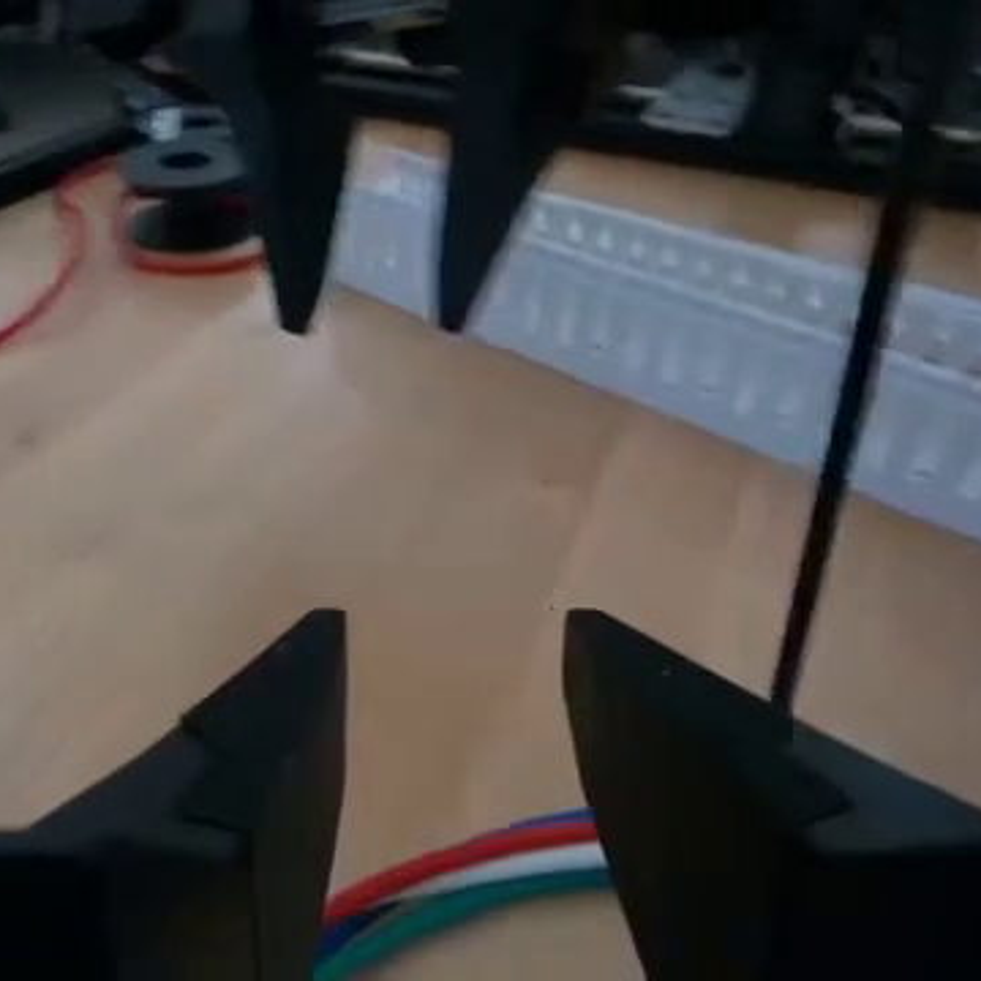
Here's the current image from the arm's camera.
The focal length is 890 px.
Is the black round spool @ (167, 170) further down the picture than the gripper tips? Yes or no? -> No.
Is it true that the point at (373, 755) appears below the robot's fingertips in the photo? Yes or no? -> Yes.
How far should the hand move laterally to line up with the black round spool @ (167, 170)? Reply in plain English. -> The left/right gap between the gripper fingers and the black round spool @ (167, 170) measures 115 mm left.
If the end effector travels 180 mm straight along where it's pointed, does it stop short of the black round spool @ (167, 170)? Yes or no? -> Yes
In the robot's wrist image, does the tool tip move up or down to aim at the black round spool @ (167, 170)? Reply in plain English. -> For the jaws to point directly at the black round spool @ (167, 170), the camera frame direction is up.
